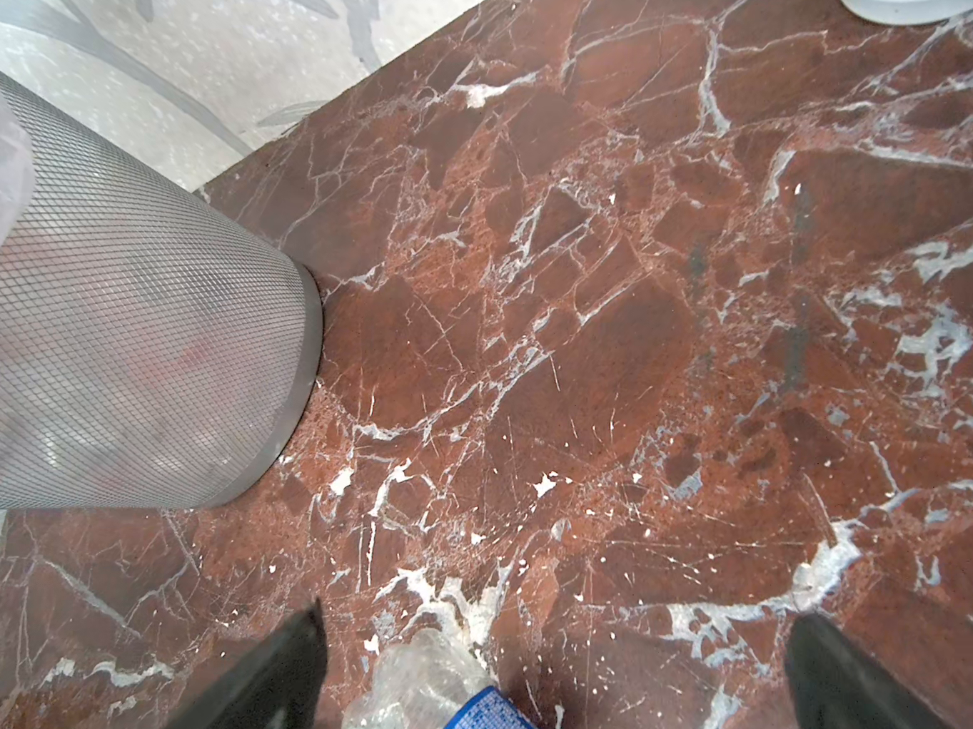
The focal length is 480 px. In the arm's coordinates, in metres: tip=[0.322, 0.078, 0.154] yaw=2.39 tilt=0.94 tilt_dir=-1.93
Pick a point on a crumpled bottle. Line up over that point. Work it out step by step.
Crumpled bottle: pixel (446, 720)
Going straight down, the gripper lands at: (696, 594)
Error right in the picture: about -0.097 m
Error up in the picture: about -0.044 m
Picture right, in the arm's axes = (cos(yaw), sin(yaw)) = (cos(2.39), sin(2.39)) = (-0.731, 0.683)
Picture up, in the arm's axes = (-sin(yaw), cos(yaw)) = (-0.683, -0.731)
Move = error right * picture right + error up * picture up = -0.097 * (-0.731, 0.683) + (-0.044) * (-0.683, -0.731) = (0.101, -0.034) m
Target = tip + move = (0.322, 0.078) + (0.101, -0.034) = (0.423, 0.044) m
Distance to move = sqrt(0.101^2 + (-0.034)^2) = 0.107 m
Lined up before the move (within 0.02 m)? 0.107 >= 0.02, so no
